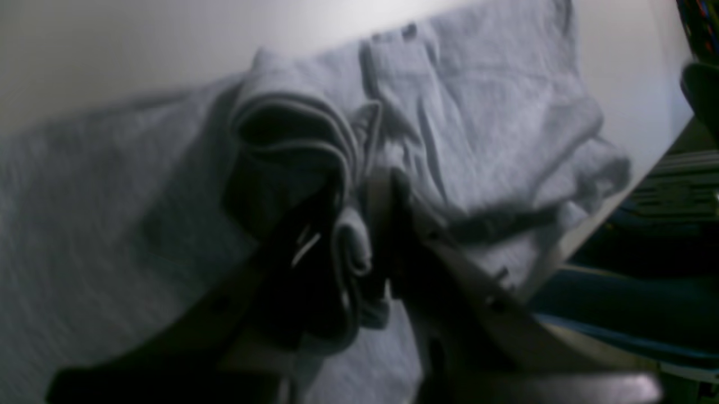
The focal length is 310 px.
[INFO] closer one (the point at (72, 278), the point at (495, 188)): The point at (72, 278).
